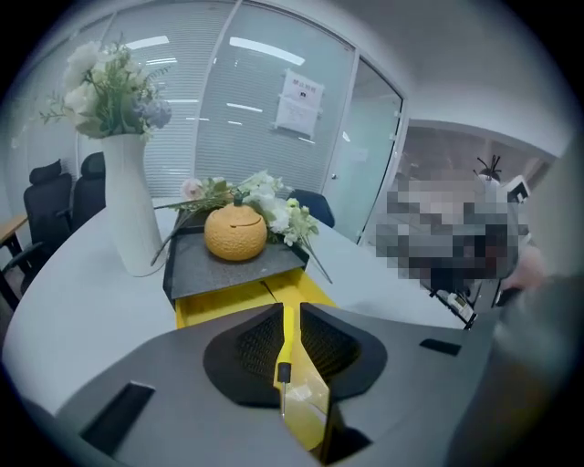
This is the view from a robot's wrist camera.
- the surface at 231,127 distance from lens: 755 mm.
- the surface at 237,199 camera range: 187 mm.
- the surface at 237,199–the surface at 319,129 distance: 1201 mm.
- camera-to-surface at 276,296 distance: 222 mm.
